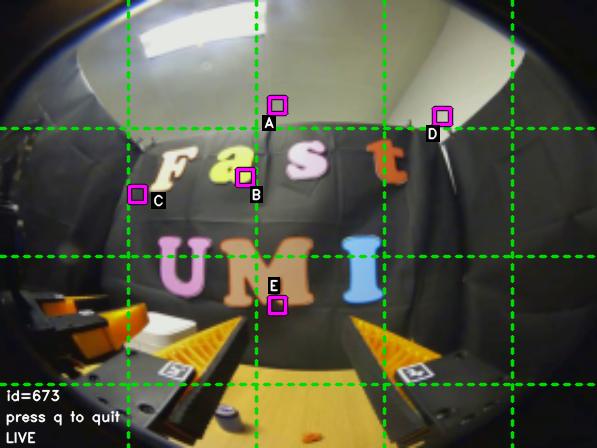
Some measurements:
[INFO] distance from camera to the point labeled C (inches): 40.4
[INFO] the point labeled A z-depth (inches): 81.8
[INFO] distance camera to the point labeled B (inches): 38.2
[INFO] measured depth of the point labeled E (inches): 29.7
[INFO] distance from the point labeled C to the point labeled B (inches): 28.4
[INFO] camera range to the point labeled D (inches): 45.4
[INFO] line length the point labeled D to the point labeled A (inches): 65.9
